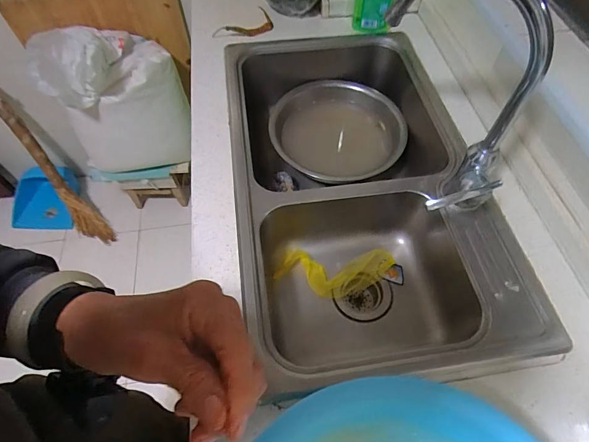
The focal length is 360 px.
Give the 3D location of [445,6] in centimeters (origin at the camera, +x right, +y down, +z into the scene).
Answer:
(38.1, -54.0, 90.6)

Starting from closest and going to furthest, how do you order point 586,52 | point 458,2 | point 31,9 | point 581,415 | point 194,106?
point 581,415, point 586,52, point 194,106, point 458,2, point 31,9

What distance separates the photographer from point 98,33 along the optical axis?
1014 millimetres

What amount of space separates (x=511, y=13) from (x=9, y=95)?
1.472 m

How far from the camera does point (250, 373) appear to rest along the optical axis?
21.5 centimetres

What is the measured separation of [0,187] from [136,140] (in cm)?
72.3

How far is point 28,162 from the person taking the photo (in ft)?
4.855

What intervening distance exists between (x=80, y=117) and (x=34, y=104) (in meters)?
0.247

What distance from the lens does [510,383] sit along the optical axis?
47.4 cm

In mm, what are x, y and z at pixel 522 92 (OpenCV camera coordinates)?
(291, -163, 458)

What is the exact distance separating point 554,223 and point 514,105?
22.5cm

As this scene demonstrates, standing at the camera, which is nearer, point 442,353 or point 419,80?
point 442,353

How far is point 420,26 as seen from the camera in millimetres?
968

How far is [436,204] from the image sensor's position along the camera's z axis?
20.13 inches

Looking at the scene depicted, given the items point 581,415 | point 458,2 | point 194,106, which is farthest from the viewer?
point 458,2

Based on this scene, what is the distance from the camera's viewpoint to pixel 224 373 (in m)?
0.206

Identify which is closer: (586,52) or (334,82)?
(586,52)

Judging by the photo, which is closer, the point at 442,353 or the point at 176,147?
the point at 442,353

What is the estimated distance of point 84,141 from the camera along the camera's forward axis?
48.65 inches

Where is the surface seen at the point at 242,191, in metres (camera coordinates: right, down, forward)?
(-0.091, -0.051, 0.642)

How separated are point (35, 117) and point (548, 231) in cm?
156.6

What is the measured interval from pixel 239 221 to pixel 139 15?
0.866 metres

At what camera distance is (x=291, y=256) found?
0.694 meters
